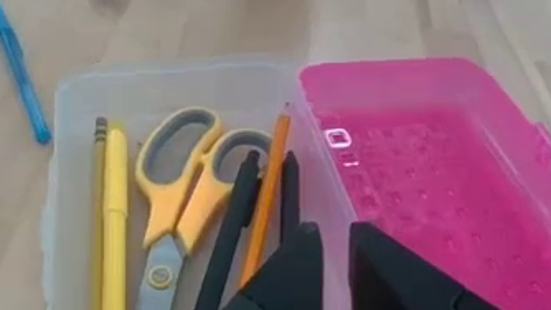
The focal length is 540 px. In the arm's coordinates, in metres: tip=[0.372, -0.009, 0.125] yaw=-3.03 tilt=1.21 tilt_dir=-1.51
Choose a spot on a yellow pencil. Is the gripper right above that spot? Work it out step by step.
Yellow pencil: pixel (111, 221)
Where the gripper would land: below the picture
Error right in the picture ~ -0.080 m
Error up in the picture ~ 0.100 m
Picture right, in the arm's axes = (cos(yaw), sin(yaw)) = (cos(-3.03), sin(-3.03)) = (-0.994, -0.111)
Picture up, in the arm's axes = (-sin(yaw), cos(yaw)) = (0.111, -0.994)
Move = error right * picture right + error up * picture up = -0.080 * (-0.994, -0.111) + 0.100 * (0.111, -0.994) = (0.091, -0.091) m
New position = tip + move = (0.372, -0.009) + (0.091, -0.091) = (0.463, -0.100) m
Length of the move = sqrt(0.091**2 + (-0.091)**2) = 0.129 m
Lined up (within 0.02 m)? 0.129 >= 0.02, so no
